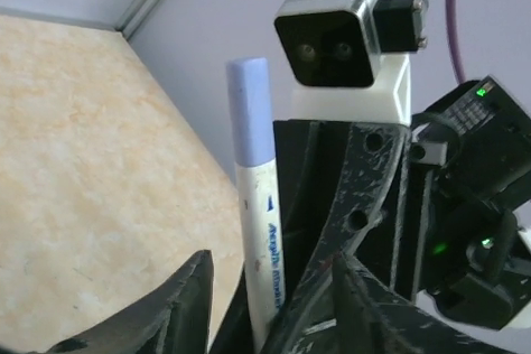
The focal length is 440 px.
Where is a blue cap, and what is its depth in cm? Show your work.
Pixel: (247, 75)
Edges: (246, 58), (256, 165)
Apparent size = √((256 − 246)² + (165 − 58)²) = 107 px
Real size ≈ 3.0 cm
Depth = focal length × real size / apparent size = 440 × 3.0 / 107 = 12.3 cm
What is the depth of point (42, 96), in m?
0.554
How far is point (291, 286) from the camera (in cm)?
17.4
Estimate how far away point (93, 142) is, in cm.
57.5
